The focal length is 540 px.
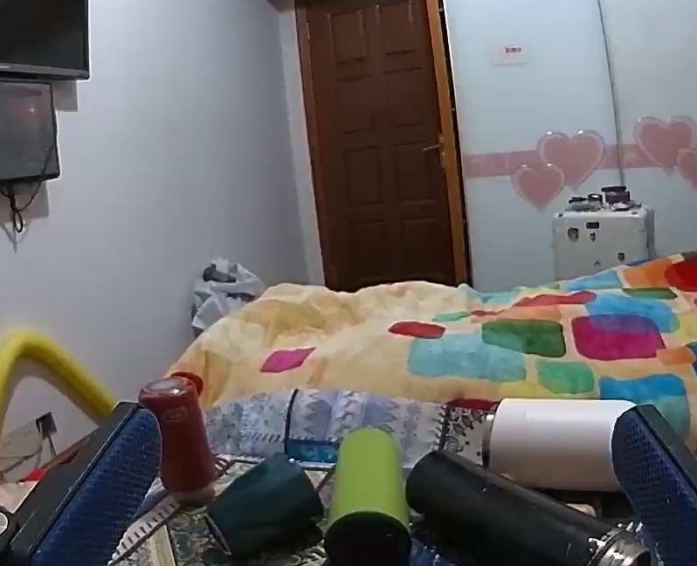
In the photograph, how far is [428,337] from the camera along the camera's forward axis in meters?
0.899

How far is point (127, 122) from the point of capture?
5.960 ft

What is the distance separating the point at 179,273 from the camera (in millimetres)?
2092

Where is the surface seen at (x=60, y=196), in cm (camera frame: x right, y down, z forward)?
(-91.1, -26.1, 151.8)

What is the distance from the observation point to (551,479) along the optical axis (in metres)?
0.420

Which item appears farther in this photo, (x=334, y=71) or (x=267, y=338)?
(x=334, y=71)

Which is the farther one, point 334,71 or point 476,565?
point 334,71

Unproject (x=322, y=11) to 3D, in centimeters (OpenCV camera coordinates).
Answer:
(-17.2, -160.1, 292.0)

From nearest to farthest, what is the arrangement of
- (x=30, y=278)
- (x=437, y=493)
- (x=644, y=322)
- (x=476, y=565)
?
1. (x=476, y=565)
2. (x=437, y=493)
3. (x=644, y=322)
4. (x=30, y=278)

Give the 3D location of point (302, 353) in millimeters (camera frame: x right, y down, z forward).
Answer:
(-79, 120, 921)

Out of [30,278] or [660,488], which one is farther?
[30,278]

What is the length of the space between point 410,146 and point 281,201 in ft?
2.554

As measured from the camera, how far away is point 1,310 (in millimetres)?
1290

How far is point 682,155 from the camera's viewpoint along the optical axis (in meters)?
1.912

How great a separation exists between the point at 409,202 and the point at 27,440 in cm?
227.7

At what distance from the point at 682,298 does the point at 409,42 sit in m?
2.309

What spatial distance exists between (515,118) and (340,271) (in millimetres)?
1462

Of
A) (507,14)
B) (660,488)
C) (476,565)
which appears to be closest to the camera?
(660,488)

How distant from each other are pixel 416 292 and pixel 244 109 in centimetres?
175.0

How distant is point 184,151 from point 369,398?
171.4 cm

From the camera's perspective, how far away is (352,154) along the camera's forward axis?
304.3 cm

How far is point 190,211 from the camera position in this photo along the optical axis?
7.187ft

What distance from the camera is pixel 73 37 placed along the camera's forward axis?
1426mm
